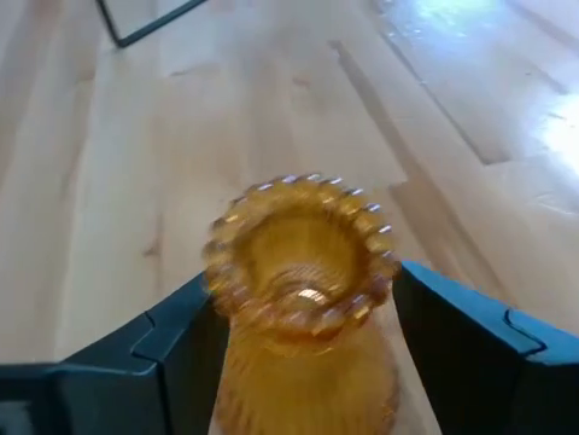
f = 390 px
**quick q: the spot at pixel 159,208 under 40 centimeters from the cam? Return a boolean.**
true

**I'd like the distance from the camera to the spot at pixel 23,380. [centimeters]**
Approximately 3.3 centimeters.

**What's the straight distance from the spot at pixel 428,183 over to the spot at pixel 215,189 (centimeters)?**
About 11.5 centimeters, straight-line.

